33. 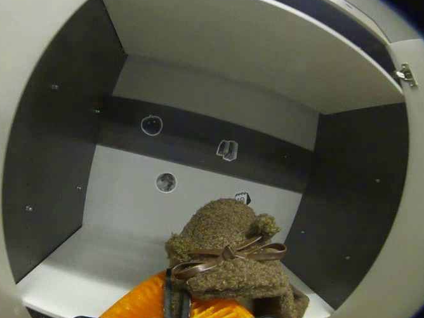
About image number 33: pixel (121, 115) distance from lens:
33.3 centimeters.
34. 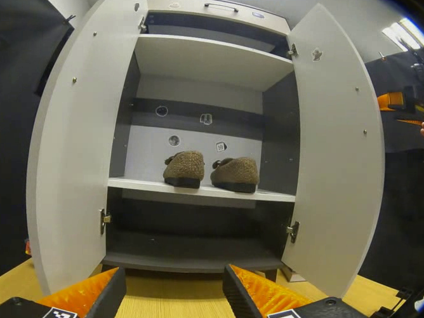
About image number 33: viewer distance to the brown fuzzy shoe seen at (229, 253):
10.8 centimeters.
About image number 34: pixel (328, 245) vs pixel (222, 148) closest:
Pixel (328, 245).
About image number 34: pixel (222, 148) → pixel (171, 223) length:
34.3 centimeters.
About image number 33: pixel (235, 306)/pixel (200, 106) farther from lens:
Pixel (200, 106).
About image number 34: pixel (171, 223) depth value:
66.0 centimeters.
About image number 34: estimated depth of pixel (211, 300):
42.5 centimeters.
